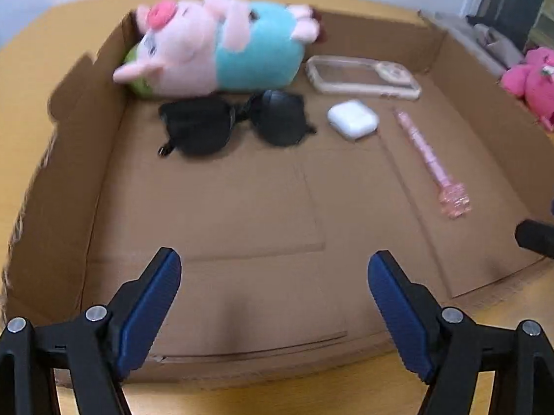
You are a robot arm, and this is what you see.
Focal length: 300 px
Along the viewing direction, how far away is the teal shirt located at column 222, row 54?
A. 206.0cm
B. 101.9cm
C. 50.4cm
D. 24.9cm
D
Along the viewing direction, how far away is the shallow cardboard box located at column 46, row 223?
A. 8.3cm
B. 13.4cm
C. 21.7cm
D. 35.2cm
B
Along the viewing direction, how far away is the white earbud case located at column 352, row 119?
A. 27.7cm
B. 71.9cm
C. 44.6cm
A
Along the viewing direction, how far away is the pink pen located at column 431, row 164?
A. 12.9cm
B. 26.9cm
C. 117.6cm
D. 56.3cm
B
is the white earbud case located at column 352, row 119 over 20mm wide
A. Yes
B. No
A
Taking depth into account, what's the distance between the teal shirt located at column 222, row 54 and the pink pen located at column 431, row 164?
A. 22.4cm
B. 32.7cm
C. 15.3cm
A
